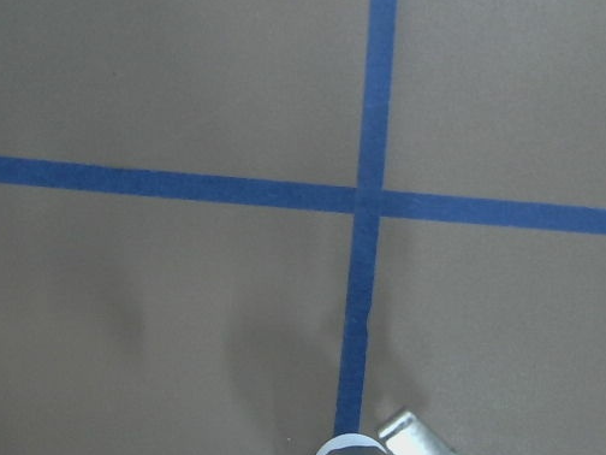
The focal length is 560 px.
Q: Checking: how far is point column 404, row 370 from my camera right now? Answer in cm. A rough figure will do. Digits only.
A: 22
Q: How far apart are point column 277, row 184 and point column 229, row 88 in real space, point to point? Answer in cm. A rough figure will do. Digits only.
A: 4
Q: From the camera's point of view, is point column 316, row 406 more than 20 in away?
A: No.
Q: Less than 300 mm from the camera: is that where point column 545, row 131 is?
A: Yes.
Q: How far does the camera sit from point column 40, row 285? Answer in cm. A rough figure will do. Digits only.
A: 22
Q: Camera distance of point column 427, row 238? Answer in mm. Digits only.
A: 215
